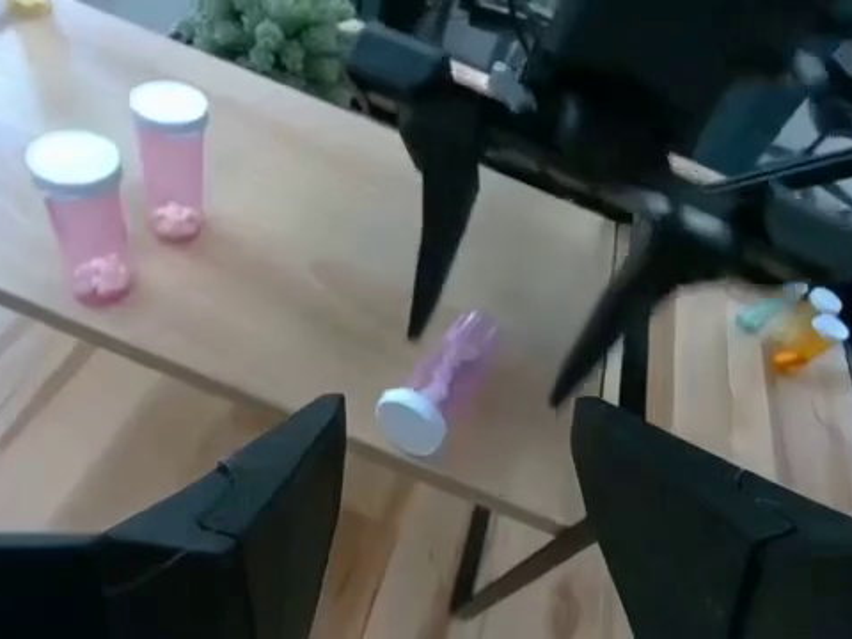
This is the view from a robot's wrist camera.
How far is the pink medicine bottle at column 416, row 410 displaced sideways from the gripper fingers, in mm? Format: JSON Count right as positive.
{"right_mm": -11}

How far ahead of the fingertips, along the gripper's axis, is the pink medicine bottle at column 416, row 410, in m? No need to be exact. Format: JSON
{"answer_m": 0.09}

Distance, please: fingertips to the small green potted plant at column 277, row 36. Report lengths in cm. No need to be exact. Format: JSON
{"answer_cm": 40}

